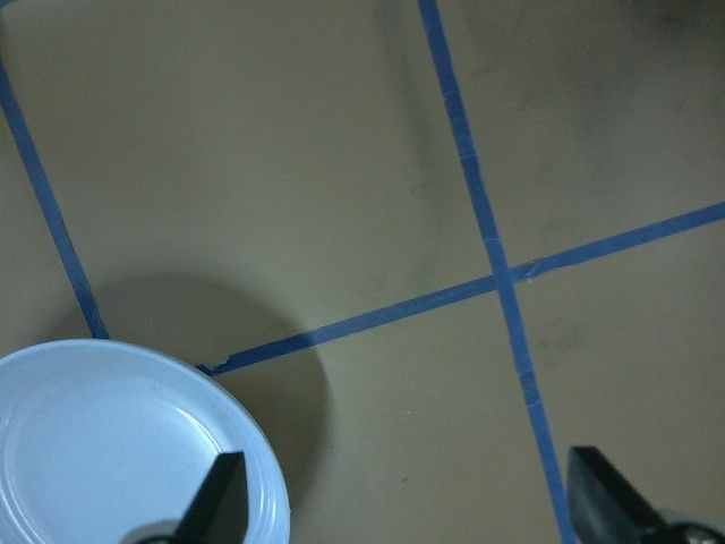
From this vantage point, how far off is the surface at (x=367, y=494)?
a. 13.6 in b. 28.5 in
a. 13.6 in

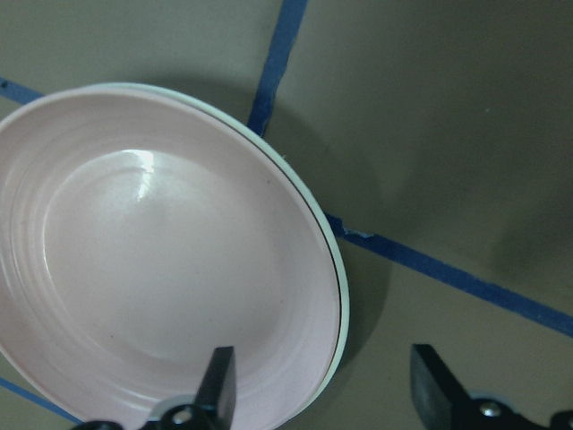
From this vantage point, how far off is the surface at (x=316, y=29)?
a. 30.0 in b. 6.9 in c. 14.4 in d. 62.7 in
b. 6.9 in

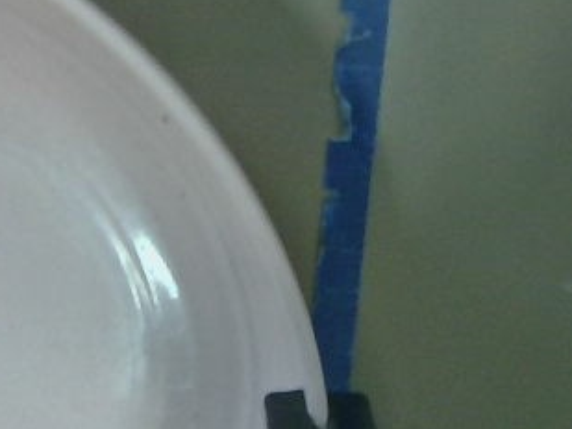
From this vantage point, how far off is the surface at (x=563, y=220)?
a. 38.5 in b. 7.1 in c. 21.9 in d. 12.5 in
b. 7.1 in

